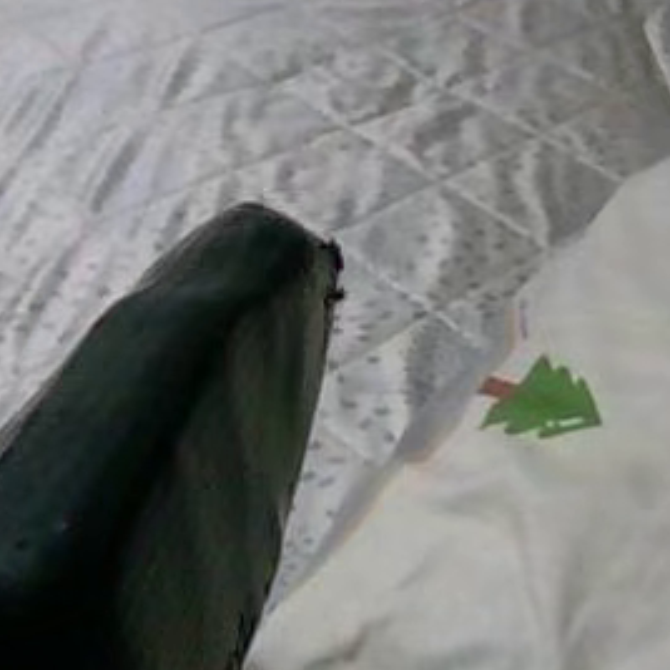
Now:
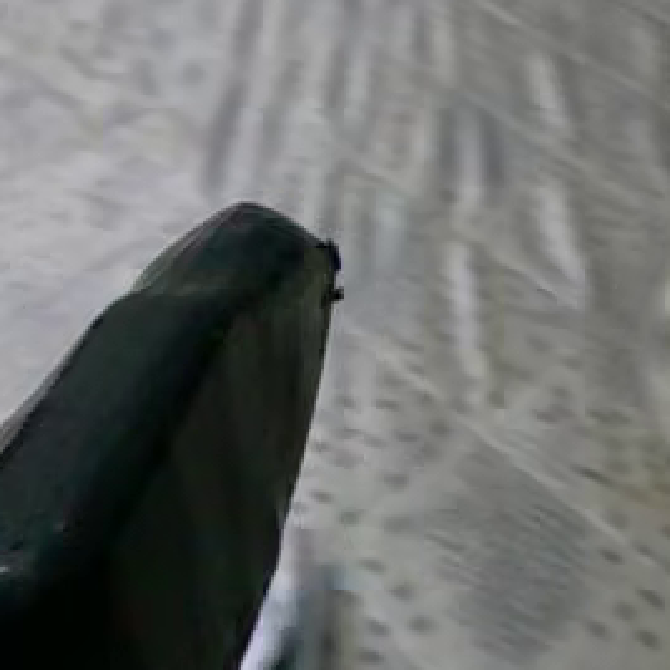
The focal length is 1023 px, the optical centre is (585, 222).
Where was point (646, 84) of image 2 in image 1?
[423, 287]
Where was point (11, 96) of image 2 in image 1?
out of view
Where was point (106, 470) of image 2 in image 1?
on the gripper
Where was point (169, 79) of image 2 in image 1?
out of view
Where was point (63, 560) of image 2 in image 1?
on the gripper
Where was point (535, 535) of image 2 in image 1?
out of view
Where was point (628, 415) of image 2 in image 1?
out of view
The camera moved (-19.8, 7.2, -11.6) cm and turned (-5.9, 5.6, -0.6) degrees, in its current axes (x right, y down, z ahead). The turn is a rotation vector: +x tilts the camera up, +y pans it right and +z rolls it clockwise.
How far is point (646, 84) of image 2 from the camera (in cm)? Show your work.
Match in image 1: (423, 287)
Lens distortion: small
Without the rotation = (423, 287) rotated by (5.9, -5.6, 0.6) degrees = (319, 179)
Disparity in x = 319 - 646 = -327 px
Pixels from centre = 319 - 585 = -266 px
Depth = (focal length * move right - pixels from centre * move ahead) / disparity = (1023 * (-19.8) - (-266) * (-11.6)) / (-327) = (-20255.4 - 3085.6) / (-327) = -23341 / (-327) = 71.4 cm
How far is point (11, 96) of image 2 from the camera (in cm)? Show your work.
Match in image 1: out of view, so can't triangulate
Depth ~ 61.1 cm
